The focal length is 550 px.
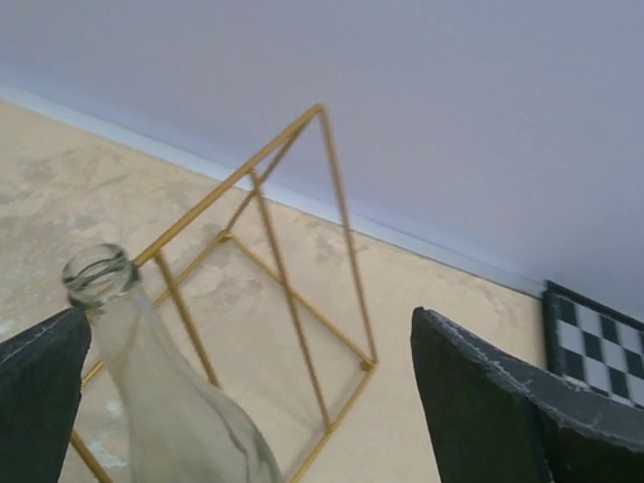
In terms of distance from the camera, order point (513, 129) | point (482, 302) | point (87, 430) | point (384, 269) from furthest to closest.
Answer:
1. point (482, 302)
2. point (384, 269)
3. point (513, 129)
4. point (87, 430)

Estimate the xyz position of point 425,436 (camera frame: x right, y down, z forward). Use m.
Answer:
(0.100, 0.192, 0.553)

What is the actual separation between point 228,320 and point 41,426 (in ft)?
1.298

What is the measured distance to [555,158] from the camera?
0.570 metres

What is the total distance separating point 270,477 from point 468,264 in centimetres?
43.8

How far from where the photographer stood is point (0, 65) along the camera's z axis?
19.80 inches

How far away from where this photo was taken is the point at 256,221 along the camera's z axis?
57.3 centimetres

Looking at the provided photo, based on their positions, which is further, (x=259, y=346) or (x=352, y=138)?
(x=352, y=138)

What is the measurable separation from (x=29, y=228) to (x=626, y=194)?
23.54 inches

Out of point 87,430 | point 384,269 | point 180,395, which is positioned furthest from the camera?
point 384,269

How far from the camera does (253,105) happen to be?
53.5cm

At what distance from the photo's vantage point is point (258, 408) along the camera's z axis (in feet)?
1.585

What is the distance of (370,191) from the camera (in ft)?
2.074

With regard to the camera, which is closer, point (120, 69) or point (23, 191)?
point (23, 191)

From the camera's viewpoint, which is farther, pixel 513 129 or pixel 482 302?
pixel 482 302

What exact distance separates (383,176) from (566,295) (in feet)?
1.003

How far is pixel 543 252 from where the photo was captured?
0.708 m

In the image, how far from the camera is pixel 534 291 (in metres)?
0.727

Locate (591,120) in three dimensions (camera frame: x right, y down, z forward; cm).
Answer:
(24.9, -11.3, 52.4)

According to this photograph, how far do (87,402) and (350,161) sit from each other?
0.348m

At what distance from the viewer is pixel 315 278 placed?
22.66 inches

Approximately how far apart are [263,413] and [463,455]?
0.396m

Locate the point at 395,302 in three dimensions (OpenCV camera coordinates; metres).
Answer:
(0.080, 0.067, 0.612)
